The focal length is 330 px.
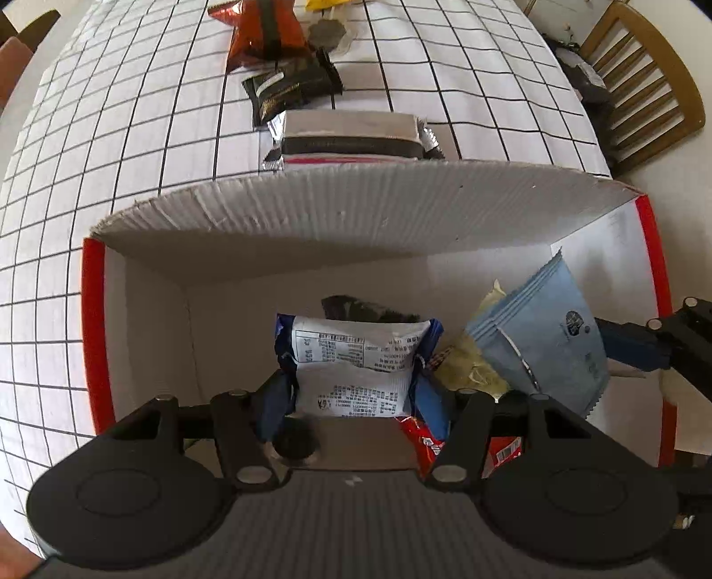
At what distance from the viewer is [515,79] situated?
261 mm

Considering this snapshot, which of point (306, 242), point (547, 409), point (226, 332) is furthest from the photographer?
point (226, 332)

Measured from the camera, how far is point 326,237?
169mm

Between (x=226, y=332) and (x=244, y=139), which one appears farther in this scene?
(x=244, y=139)

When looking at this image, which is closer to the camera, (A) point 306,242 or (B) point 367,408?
(B) point 367,408

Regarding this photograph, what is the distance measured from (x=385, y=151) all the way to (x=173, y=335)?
0.604 feet

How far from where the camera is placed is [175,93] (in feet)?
0.778

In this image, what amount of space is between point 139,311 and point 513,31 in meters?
0.479

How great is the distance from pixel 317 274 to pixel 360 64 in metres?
0.203

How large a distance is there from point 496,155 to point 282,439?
0.890 feet

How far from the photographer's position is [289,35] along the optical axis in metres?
0.221

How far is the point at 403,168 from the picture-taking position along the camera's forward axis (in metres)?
0.116

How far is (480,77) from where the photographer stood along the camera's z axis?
0.847 ft

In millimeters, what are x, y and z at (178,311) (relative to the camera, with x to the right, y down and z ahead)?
(-108, 9, 189)

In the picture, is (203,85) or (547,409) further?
(203,85)

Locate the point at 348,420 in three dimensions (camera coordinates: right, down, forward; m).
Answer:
(-0.002, 0.080, 0.207)

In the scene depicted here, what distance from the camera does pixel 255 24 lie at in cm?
20.3

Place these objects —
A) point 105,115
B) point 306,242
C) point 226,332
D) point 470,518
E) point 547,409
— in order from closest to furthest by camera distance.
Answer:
point 470,518, point 547,409, point 306,242, point 226,332, point 105,115

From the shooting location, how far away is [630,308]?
14.8 centimetres

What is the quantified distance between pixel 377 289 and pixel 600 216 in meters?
0.159

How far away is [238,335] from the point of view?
0.684 feet

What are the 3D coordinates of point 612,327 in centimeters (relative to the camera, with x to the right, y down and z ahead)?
(12.1, 1.4, 11.9)

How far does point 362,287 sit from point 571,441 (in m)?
0.168
